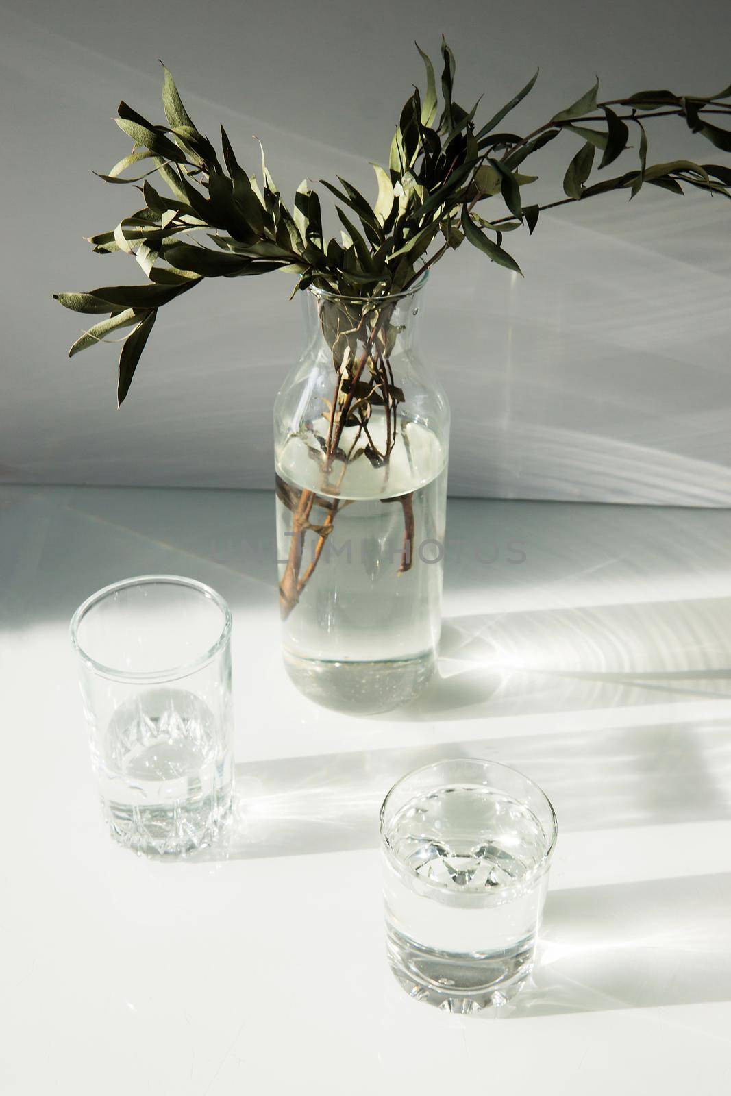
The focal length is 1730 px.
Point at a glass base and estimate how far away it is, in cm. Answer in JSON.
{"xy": [361, 682], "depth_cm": 94.1}
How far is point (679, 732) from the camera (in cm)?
94.2
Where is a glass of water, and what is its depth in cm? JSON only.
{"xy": [159, 710], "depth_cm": 89.3}
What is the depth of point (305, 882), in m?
0.867
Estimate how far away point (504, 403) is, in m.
1.076
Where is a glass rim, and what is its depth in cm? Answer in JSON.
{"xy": [475, 762], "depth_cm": 83.9}
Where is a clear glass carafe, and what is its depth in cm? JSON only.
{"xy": [360, 503], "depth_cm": 88.2}
